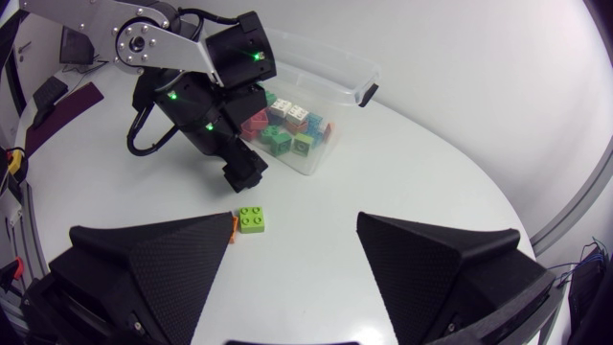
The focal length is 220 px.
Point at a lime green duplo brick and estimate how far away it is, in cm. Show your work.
Position in the image: (250, 214)
Opposite edges: (239, 220), (263, 220)
Size in the image = 263 − 239 = 24 px
Physical size ≈ 3.2 cm
Depth = focal length × physical size / size in the image = 220 × 3.2 / 24 = 29.3 cm
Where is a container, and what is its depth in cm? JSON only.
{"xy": [322, 84], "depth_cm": 23.5}
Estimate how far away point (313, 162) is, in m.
0.343
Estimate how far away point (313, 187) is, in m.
0.359
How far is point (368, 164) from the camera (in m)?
0.422
